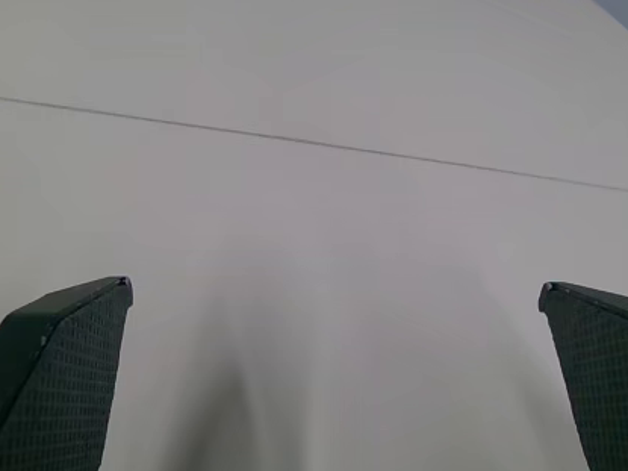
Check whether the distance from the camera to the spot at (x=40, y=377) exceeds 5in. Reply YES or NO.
NO
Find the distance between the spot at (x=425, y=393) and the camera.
6.1in
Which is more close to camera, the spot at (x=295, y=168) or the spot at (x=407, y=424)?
the spot at (x=407, y=424)
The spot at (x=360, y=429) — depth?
5.6in
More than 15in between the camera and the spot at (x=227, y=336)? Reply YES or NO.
NO
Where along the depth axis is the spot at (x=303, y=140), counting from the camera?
10.3in
